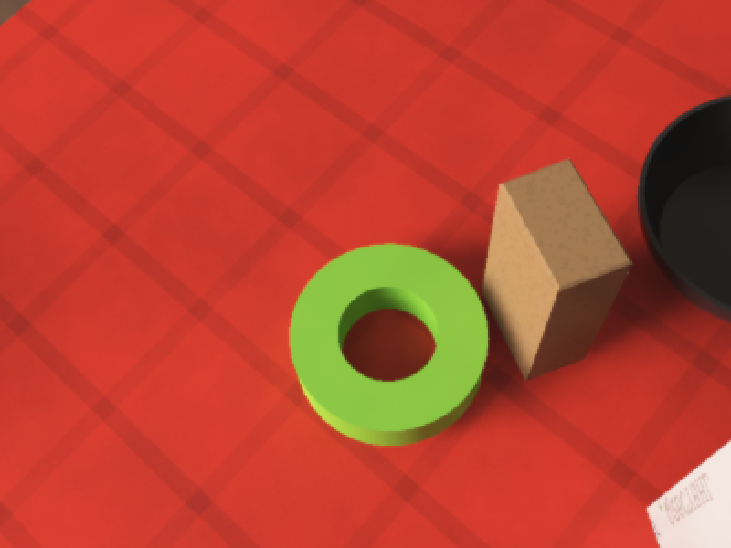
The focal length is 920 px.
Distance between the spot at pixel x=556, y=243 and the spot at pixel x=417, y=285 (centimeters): 7 cm
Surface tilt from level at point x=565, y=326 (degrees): 90°
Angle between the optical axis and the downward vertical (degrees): 24°
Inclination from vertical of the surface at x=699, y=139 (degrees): 24°
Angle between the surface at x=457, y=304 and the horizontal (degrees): 0°
